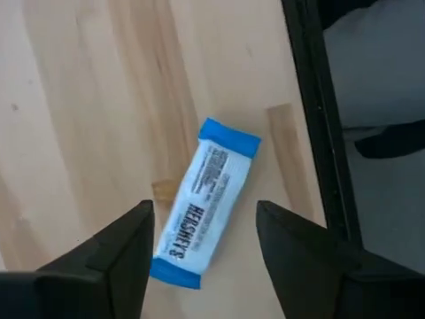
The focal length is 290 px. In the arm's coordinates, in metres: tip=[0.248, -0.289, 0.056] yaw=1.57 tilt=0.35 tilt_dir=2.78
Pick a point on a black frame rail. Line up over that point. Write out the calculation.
Black frame rail: pixel (318, 133)
Where the gripper would land: (188, 196)
Error right in the image ≈ 0.078 m
Error up in the image ≈ 0.035 m
Image right, in the arm's axes = (cos(yaw), sin(yaw)) = (cos(1.57), sin(1.57)) = (0.001, 1.000)
Image up, in the arm's axes = (-sin(yaw), cos(yaw)) = (-1.000, 0.001)
Move = error right * image right + error up * image up = 0.078 * (0.001, 1.000) + 0.035 * (-1.000, 0.001) = (-0.035, 0.078) m
New position = tip + move = (0.248, -0.289) + (-0.035, 0.078) = (0.213, -0.211) m
Length of the move = sqrt((-0.035)^2 + 0.078^2) = 0.085 m
Lined up to begin with (within 0.02 m)? 0.085 >= 0.02, so no
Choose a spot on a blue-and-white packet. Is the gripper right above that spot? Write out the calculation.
Blue-and-white packet: pixel (205, 216)
Where the gripper would land: (188, 196)
Error right in the image ≈ 0.009 m
Error up in the image ≈ -0.011 m
Image right, in the arm's axes = (cos(yaw), sin(yaw)) = (cos(1.57), sin(1.57)) = (0.001, 1.000)
Image up, in the arm's axes = (-sin(yaw), cos(yaw)) = (-1.000, 0.001)
Move = error right * image right + error up * image up = 0.009 * (0.001, 1.000) + (-0.011) * (-1.000, 0.001) = (0.011, 0.009) m
New position = tip + move = (0.248, -0.289) + (0.011, 0.009) = (0.259, -0.280) m
Length of the move = sqrt(0.011^2 + 0.009^2) = 0.014 m
Lined up (within 0.02 m)? 0.014 < 0.02, so yes
